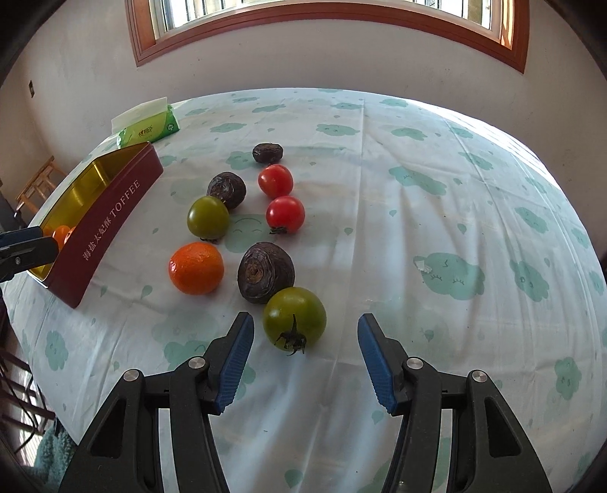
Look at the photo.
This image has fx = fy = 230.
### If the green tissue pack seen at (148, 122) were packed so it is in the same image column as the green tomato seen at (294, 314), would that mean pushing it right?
yes

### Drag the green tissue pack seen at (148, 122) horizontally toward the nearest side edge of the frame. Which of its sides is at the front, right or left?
left

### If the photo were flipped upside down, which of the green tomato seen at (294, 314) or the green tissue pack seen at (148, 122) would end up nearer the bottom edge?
the green tissue pack

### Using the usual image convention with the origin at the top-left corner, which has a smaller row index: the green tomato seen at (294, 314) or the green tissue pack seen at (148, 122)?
the green tissue pack

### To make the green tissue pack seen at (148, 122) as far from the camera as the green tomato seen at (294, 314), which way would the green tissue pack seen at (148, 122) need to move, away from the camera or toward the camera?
toward the camera

